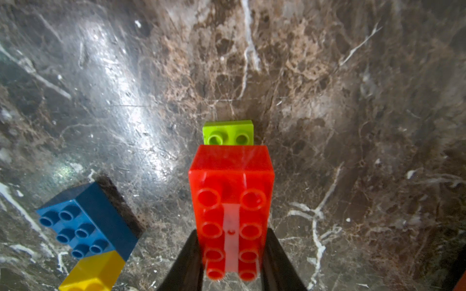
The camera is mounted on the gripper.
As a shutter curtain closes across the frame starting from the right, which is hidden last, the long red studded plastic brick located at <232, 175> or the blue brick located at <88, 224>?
the blue brick
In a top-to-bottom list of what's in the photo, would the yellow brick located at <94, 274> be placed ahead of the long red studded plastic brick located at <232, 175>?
no
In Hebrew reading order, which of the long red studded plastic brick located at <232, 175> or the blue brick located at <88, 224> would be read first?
the long red studded plastic brick
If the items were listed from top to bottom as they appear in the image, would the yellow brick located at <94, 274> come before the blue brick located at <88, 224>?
no
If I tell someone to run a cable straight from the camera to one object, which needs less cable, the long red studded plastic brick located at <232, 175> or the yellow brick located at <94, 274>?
the long red studded plastic brick
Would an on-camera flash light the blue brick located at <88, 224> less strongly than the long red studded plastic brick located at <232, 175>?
yes
